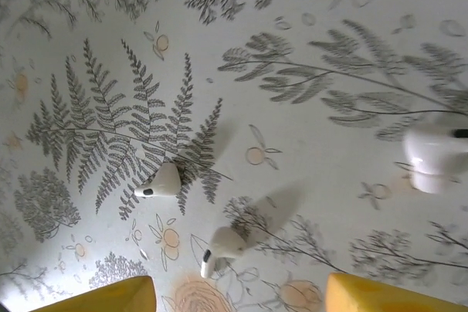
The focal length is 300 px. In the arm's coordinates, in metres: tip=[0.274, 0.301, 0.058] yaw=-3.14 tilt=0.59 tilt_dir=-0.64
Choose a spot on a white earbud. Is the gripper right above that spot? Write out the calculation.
White earbud: at (227, 244)
Spot straight below the gripper: (286, 246)
Offset right in the picture ≈ -0.024 m
Offset up in the picture ≈ 0.001 m
Picture right, in the arm's axes = (cos(yaw), sin(yaw)) = (cos(-3.14), sin(-3.14)) = (-1.000, -0.002)
Picture up, in the arm's axes = (-sin(yaw), cos(yaw)) = (0.002, -1.000)
Move = offset right · picture right + offset up · picture up = -0.024 · (-1.000, -0.002) + 0.001 · (0.002, -1.000) = (0.024, -0.001) m
Goal = tip + move = (0.274, 0.301) + (0.024, -0.001) = (0.298, 0.300) m
Distance to move = √(0.024² + (-0.001)²) = 0.024 m
Lined up (within 0.02 m)? 0.024 ≥ 0.02, so no
